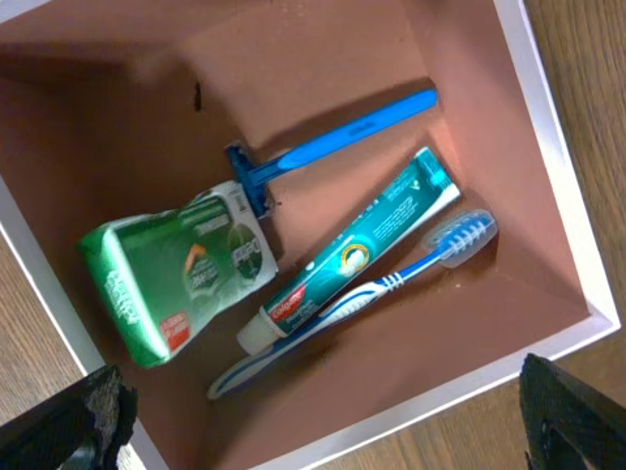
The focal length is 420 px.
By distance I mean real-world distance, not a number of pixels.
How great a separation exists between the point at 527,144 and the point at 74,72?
211 mm

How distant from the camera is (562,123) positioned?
0.809 ft

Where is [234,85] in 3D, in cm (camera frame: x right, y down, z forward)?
(-4.3, -8.1, 22.8)

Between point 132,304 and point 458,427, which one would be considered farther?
point 458,427

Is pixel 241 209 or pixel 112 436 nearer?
pixel 112 436

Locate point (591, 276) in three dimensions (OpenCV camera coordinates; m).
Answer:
(0.109, 0.016, 0.165)

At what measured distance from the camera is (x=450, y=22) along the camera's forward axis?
0.602 feet

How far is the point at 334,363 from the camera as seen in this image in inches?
8.94

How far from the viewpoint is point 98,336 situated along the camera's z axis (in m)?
0.173

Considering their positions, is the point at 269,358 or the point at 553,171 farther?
the point at 269,358

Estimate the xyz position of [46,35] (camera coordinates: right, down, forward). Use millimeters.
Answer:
(-108, -80, 167)

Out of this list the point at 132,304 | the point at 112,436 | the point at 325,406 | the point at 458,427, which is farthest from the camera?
the point at 458,427

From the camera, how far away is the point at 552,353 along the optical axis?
172 millimetres

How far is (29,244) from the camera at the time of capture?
0.161 m

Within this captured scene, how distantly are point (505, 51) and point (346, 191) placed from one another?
0.110 metres

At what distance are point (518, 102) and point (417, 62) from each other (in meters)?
0.090

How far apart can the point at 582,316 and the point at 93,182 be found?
0.244 m

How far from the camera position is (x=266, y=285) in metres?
0.244

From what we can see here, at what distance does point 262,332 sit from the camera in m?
0.228

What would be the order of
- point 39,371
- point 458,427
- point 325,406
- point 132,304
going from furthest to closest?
1. point 458,427
2. point 39,371
3. point 325,406
4. point 132,304

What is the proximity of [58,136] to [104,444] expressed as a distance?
0.586ft

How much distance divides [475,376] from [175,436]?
0.439 feet

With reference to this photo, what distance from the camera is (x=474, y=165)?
0.739 feet
